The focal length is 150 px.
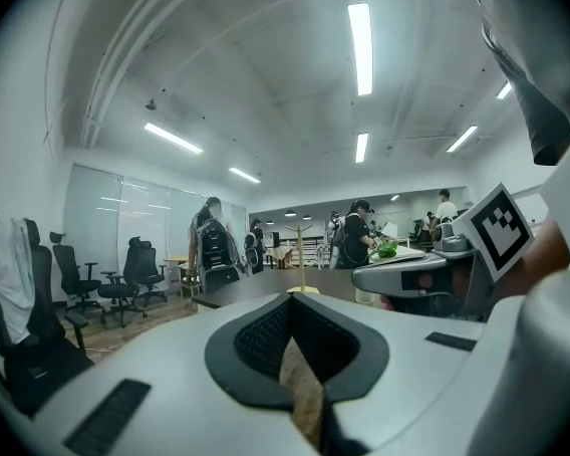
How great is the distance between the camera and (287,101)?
255.7 centimetres

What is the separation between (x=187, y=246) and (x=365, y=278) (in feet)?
14.13

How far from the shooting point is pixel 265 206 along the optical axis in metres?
5.88

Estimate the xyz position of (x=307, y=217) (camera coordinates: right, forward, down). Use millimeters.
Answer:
(964, 6386, -449)

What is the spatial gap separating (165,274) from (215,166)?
3.46m

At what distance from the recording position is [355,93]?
2.20 metres

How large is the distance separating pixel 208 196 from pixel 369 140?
5.08 meters

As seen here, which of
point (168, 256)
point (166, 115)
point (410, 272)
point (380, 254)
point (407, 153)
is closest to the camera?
point (410, 272)

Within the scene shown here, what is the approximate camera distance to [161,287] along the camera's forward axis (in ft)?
8.86

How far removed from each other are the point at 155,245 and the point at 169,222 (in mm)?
636

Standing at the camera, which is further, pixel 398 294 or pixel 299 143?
pixel 299 143

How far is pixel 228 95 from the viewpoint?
88.71 inches

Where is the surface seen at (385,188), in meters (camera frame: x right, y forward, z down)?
(3.331, 4.342, -1.285)

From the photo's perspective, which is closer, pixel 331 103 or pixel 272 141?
pixel 331 103

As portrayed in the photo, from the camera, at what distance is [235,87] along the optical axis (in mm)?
2091

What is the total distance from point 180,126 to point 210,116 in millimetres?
759

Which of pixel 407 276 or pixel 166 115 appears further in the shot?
pixel 166 115

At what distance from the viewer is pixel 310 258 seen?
5.72 metres

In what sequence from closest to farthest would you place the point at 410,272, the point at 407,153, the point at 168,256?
1. the point at 410,272
2. the point at 168,256
3. the point at 407,153

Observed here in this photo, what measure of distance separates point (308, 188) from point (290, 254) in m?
2.41

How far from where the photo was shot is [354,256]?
1.77 m

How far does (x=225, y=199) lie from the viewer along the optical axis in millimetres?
4900

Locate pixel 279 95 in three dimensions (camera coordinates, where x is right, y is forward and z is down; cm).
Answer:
(-12.2, 238.9, -260.3)
